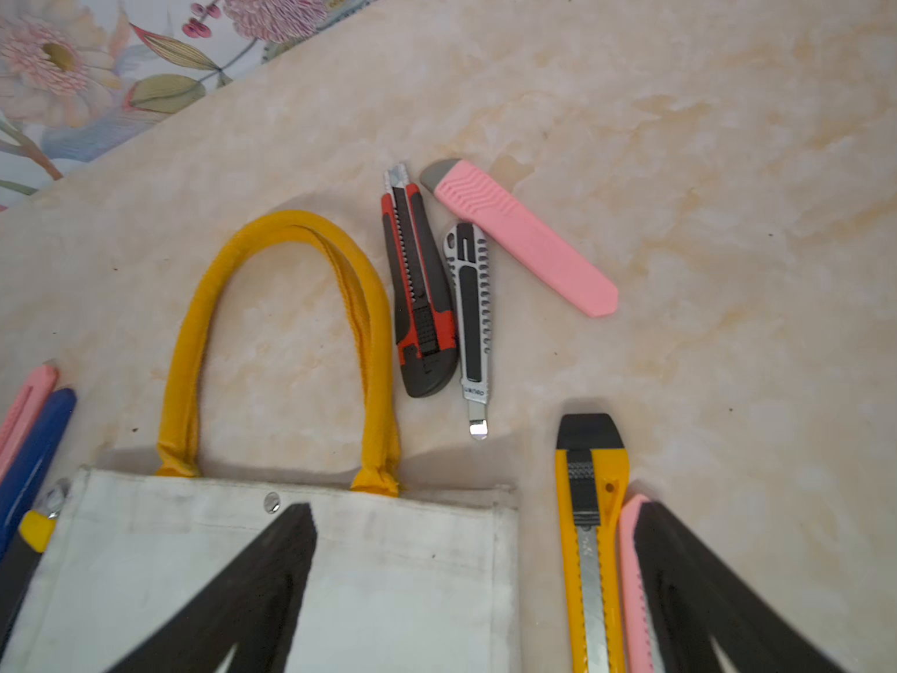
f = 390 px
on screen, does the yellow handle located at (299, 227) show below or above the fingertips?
above
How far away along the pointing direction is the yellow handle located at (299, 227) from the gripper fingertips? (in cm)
21.6 cm
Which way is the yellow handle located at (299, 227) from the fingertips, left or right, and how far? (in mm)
130 mm to the left
